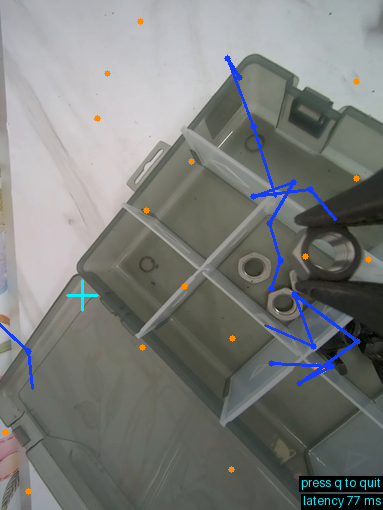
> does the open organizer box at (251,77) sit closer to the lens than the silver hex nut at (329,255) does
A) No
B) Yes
A)
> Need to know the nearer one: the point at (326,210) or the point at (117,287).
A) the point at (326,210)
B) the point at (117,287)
A)
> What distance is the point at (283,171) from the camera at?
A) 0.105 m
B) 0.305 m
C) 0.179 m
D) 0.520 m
C)
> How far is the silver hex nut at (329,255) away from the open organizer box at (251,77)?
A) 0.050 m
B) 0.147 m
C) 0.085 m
B)
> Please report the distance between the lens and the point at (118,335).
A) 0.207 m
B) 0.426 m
A)
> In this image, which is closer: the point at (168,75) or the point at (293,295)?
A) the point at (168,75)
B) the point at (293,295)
B)
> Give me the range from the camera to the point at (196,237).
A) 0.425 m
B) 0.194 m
B)
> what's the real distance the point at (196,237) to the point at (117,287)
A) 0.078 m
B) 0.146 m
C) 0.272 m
A)
